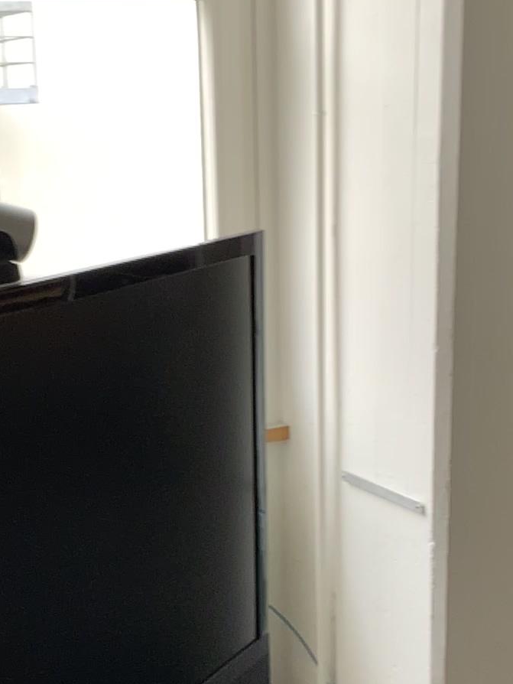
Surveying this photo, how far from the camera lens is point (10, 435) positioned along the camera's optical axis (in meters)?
1.51

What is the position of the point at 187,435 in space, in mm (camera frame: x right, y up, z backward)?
(-106, -145, -1893)

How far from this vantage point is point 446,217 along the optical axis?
2199mm

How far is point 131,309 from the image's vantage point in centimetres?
173

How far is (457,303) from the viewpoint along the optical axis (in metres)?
2.25

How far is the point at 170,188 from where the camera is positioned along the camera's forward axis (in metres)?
3.11

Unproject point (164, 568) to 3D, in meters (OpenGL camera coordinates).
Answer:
(-0.14, -0.35, -1.87)

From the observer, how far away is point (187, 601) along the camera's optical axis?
1936mm

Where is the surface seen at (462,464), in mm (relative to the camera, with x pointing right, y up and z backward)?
(387, -230, -2320)

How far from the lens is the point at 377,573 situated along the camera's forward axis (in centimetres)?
252

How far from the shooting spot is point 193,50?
2947 mm

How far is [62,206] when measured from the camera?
3.06 meters
